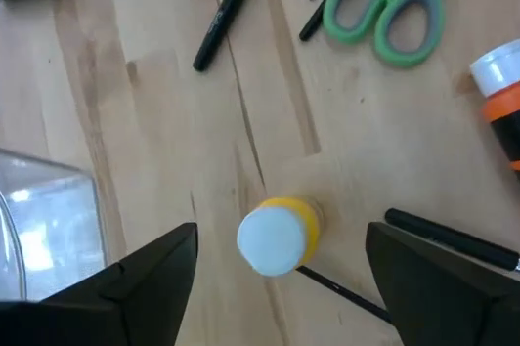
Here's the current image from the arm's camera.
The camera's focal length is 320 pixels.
Question: Suppose the cap located at (507, 64) gets nudged to the left in the picture; would it end up more centred?
Answer: Yes.

Question: Swinging the camera left or right: which one points it more away from the cap located at (507, 64)?
Answer: Left.

